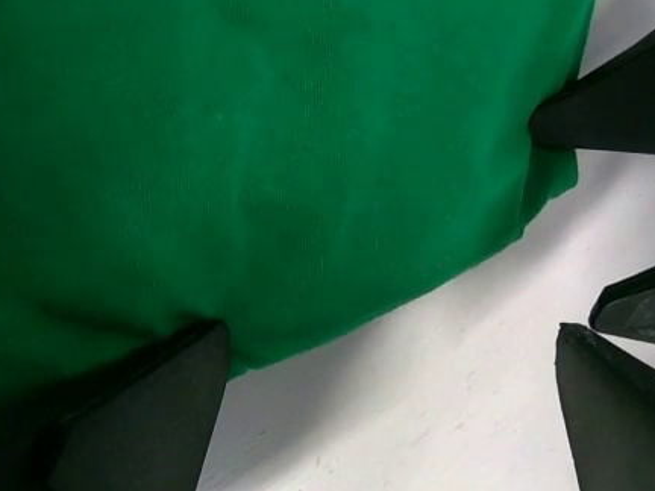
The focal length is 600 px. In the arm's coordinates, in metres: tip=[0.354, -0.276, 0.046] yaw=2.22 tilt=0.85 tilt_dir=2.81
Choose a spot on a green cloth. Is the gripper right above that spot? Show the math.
Green cloth: at (238, 96)
Going straight down, the gripper lands at: (323, 296)
Offset right in the image ≈ -0.021 m
Offset up in the image ≈ 0.059 m
Image right, in the arm's axes = (cos(yaw), sin(yaw)) = (cos(2.22), sin(2.22)) = (-0.605, 0.797)
Image up, in the arm's axes = (-sin(yaw), cos(yaw)) = (-0.797, -0.605)
Move = offset right × image right + offset up × image up = -0.021 × (-0.605, 0.797) + 0.059 × (-0.797, -0.605) = (-0.034, -0.052) m
Goal = tip + move = (0.354, -0.276) + (-0.034, -0.052) = (0.320, -0.328) m
Distance to move = √((-0.034)² + (-0.052)²) = 0.062 m
Lined up (within 0.02 m)? 0.062 ≥ 0.02, so no
